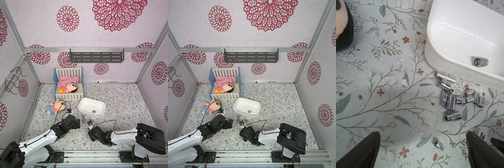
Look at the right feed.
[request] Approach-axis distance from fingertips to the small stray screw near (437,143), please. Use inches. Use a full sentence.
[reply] The approach-axis offset between the TCP and the small stray screw near (437,143) is 1.6 inches.
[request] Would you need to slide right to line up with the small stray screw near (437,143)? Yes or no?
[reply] yes
